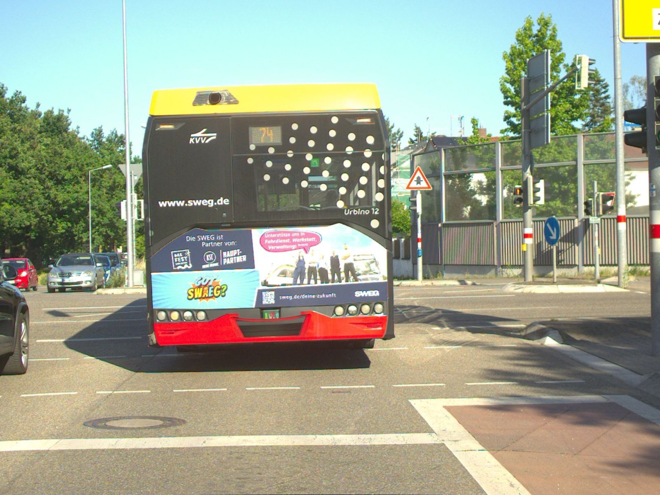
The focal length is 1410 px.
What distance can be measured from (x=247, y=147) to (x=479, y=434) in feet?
15.1

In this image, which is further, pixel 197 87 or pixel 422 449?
pixel 197 87

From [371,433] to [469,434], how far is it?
73cm

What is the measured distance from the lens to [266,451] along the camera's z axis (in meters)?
9.72

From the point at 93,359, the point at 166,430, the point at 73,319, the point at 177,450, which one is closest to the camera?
the point at 177,450

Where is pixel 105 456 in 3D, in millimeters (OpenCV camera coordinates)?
(-1497, 1383, 9428)

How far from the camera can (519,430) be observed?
35.2 feet

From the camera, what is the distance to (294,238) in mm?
14123

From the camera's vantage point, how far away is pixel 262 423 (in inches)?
435

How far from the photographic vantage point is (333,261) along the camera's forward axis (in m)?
14.1

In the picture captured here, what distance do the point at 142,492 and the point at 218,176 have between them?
20.2ft

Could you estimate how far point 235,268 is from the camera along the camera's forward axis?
552 inches

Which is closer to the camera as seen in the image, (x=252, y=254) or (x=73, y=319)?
(x=252, y=254)

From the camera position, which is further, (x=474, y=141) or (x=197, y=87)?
(x=474, y=141)

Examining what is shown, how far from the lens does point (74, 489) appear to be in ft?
27.0

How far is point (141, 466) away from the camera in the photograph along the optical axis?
360 inches

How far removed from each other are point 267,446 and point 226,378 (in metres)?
4.65

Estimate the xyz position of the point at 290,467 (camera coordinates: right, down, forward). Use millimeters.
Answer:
(-255, 1396, 9048)

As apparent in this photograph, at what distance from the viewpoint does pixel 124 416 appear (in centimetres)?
1156

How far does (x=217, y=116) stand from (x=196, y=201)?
0.87 m

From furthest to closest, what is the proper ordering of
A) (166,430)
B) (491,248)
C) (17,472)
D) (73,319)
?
(491,248), (73,319), (166,430), (17,472)

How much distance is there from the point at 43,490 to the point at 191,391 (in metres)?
5.07

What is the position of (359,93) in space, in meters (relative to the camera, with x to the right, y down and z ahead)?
(0.30, -1.53, 14.13)
